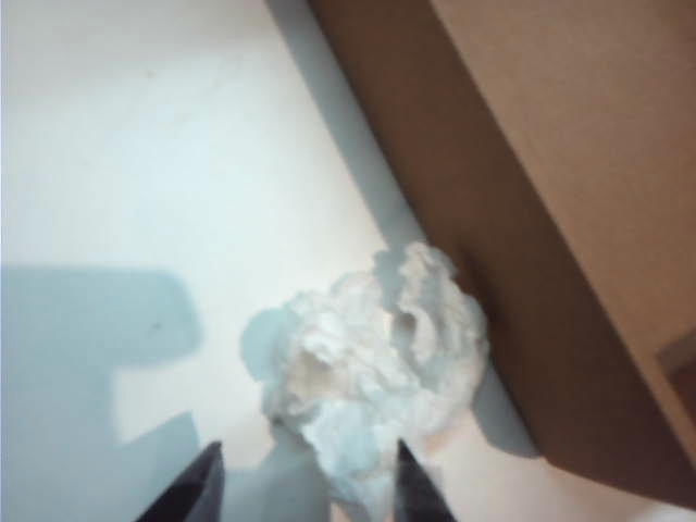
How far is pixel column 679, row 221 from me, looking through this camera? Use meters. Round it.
0.18 meters
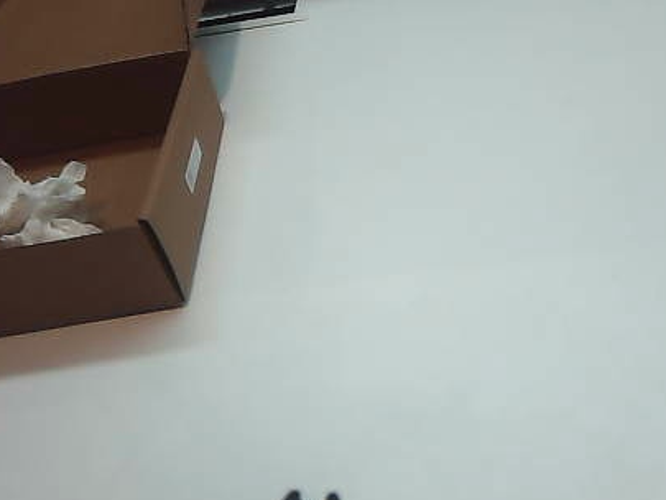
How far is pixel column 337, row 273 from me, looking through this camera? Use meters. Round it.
0.41 meters
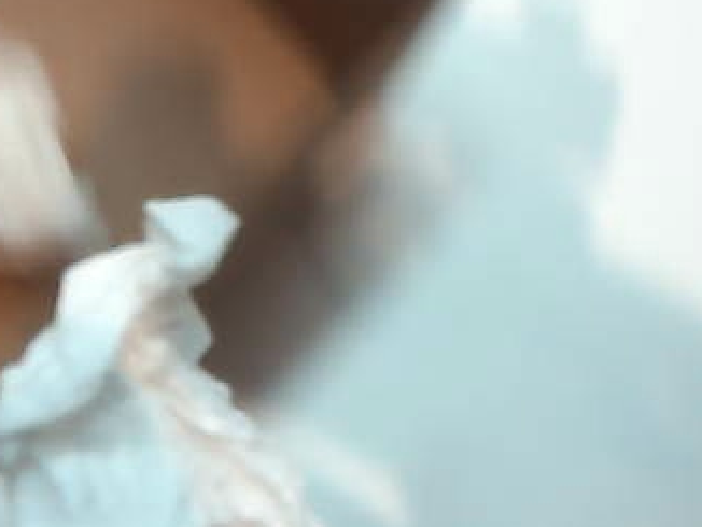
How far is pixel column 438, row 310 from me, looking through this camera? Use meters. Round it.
0.24 meters
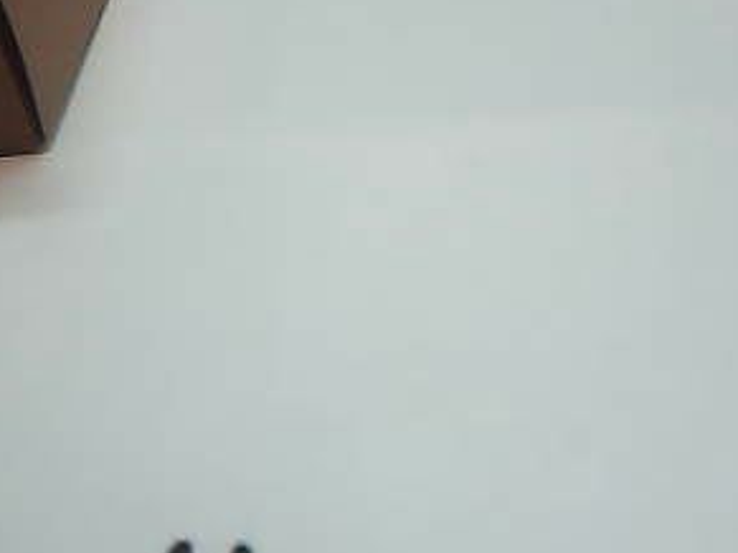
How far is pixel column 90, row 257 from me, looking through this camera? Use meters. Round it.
0.31 meters
